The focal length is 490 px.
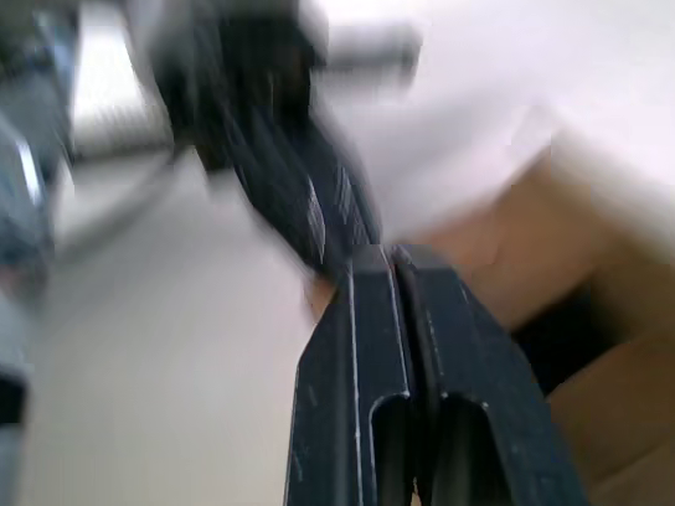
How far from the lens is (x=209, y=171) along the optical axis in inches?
6.85

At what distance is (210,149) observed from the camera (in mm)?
165

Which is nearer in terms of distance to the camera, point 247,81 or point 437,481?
point 437,481

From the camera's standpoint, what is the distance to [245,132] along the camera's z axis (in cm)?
14.8

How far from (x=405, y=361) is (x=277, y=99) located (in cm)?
11.1

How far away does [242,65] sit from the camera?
5.65 inches

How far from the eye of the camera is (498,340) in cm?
6.5

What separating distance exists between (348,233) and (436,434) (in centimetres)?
7.5

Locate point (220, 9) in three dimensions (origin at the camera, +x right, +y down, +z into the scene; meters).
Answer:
(-0.033, -0.069, 0.137)

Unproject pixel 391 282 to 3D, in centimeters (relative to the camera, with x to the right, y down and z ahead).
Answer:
(0.8, 0.4, 7.5)

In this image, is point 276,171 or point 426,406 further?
point 276,171

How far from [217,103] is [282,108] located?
2.0 cm

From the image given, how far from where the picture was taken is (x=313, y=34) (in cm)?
14.9

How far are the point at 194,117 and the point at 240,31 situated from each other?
1.36 inches

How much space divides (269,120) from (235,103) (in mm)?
12

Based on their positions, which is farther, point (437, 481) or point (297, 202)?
point (297, 202)

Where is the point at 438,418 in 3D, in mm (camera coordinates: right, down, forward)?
(13, 21, 61)

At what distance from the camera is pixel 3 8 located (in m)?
0.196

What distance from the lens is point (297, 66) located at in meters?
0.147

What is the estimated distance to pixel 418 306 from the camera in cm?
7.0
